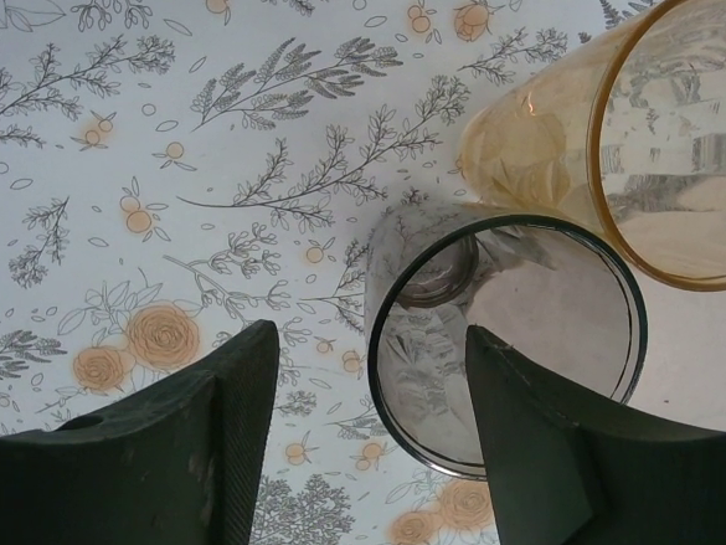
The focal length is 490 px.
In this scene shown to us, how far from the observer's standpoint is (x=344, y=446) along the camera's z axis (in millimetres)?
301

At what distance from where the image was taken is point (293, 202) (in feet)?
0.855

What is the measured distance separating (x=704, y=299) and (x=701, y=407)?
76mm

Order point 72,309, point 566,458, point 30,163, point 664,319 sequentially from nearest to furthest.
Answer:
point 566,458, point 30,163, point 72,309, point 664,319

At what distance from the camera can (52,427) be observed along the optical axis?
0.280 m

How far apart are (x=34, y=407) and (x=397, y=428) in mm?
242

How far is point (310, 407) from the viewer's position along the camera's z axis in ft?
0.957

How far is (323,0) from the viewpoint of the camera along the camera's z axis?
23.7 centimetres

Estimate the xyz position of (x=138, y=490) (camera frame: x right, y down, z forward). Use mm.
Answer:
(-29, 28, 62)

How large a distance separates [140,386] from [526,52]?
28.1 cm

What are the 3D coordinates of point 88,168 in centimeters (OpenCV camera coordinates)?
(-14.0, -5.3, 24.7)

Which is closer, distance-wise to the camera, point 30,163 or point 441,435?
point 441,435

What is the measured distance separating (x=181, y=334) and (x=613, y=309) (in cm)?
21.9

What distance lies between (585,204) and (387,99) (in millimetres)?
148

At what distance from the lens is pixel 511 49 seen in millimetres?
251

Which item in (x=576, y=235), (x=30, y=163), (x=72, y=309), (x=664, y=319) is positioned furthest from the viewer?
(x=664, y=319)

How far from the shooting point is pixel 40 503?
0.049m

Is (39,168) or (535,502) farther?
(39,168)

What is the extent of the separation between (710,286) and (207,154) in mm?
222

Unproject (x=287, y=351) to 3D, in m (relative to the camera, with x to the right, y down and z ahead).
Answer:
(-0.044, 0.046, 0.282)

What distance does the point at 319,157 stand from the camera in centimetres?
25.6

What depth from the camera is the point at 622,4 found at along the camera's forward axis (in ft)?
0.822
